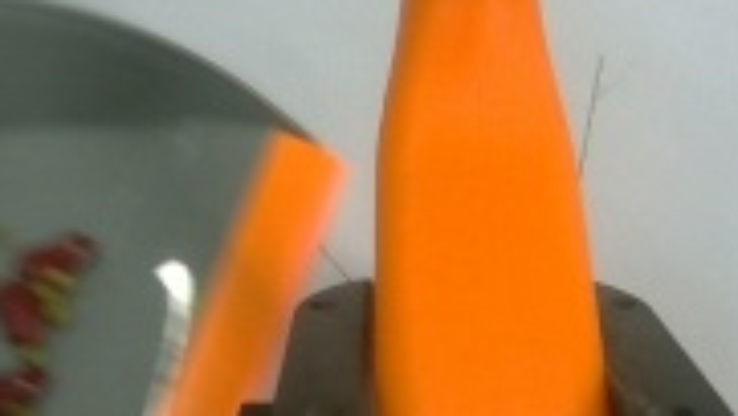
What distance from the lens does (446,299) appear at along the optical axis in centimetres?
9.1

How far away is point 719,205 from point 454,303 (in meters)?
0.131

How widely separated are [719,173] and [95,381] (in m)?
0.145

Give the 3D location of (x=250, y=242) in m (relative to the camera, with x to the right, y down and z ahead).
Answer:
(-0.024, 0.007, 0.179)

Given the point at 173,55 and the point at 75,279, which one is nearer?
the point at 75,279

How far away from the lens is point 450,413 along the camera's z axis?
0.083 metres

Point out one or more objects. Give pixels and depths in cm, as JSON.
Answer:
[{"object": "orange handle", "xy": [495, 324], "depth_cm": 8.9}]

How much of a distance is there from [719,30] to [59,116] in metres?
0.164

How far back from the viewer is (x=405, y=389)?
0.085 metres

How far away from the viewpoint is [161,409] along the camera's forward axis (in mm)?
168

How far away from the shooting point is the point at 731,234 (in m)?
0.196

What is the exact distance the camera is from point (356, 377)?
0.281 ft

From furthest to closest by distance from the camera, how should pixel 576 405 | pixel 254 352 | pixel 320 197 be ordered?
pixel 320 197 → pixel 254 352 → pixel 576 405

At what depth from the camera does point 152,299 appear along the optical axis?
182 mm

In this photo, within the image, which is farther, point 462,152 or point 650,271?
point 650,271

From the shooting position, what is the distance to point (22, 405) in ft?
0.554

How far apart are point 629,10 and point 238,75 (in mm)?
101

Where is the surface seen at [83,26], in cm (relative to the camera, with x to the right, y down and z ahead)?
(-7.0, -4.4, 22.3)
